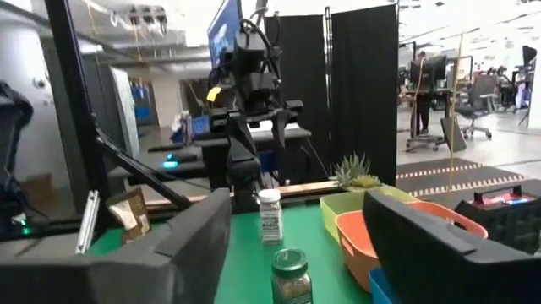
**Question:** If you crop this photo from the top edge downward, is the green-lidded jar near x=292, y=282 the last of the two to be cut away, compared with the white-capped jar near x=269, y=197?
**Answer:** Yes

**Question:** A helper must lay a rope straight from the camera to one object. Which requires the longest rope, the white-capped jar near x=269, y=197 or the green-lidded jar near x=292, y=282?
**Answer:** The white-capped jar

